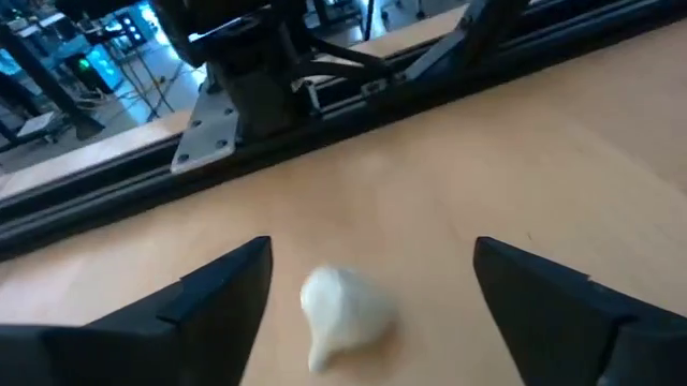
How far back from the lens is the whitish garlic bulb at <344, 311>?
A: 0.18 m B: 0.09 m C: 0.12 m
Answer: C
Which is at a greater distance from the camera, the spot at pixel <578, 97> or the spot at pixel <235, 187>?
A: the spot at pixel <578, 97> B: the spot at pixel <235, 187>
Answer: B
What is the distance between the spot at pixel <578, 97> and the whitish garlic bulb at <344, 311>, measured point to point?
A: 0.17 m B: 0.06 m C: 0.10 m
Answer: A
Using depth, how far is the spot at pixel <204, 110> from the spot at pixel <196, 48>?
A: 0.04 m B: 0.01 m C: 0.07 m D: 0.02 m
Answer: C
